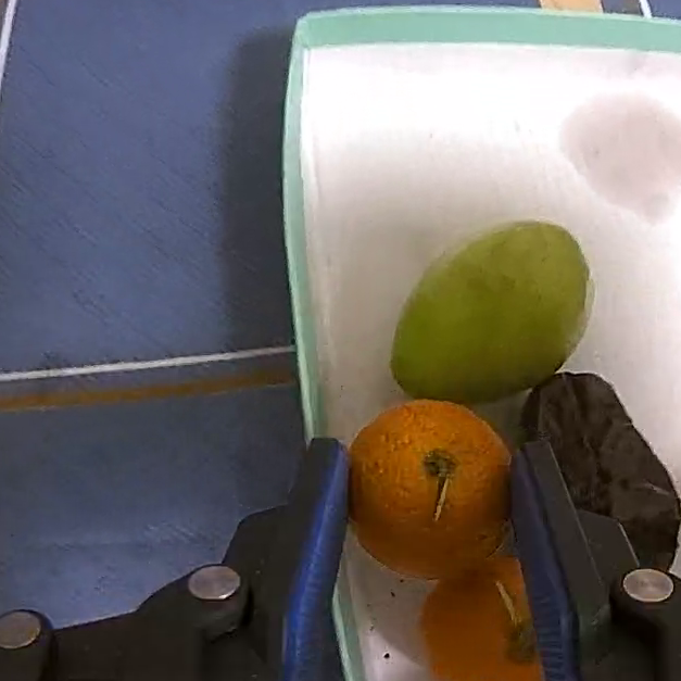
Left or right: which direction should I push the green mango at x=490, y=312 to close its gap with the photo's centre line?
Left
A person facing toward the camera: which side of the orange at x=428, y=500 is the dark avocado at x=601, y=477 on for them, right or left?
Left
